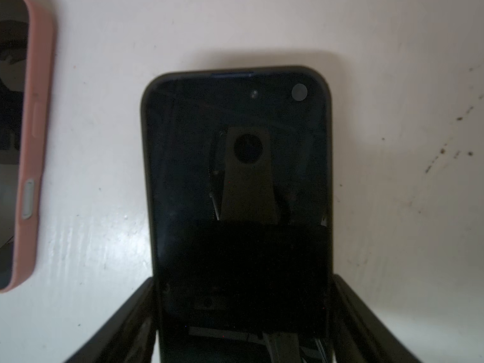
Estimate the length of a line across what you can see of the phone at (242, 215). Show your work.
True size ≈ 7.5 cm
Edge pixels: (149, 217), (331, 214)
Apparent size = √((331 − 149)² + (217 − 214)²) = 182 px
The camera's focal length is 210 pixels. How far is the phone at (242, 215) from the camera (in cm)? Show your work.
Distance from the camera = focal length × true size ÷ apparent size = 210 × 7.5 ÷ 182 = 8.7 cm
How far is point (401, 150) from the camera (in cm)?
10.5
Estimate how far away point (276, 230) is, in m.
0.086
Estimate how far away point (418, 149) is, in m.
0.104
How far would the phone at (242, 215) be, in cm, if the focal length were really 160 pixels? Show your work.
Distance from the camera = focal length × true size ÷ apparent size = 160 × 7.5 ÷ 182 = 6.6 cm
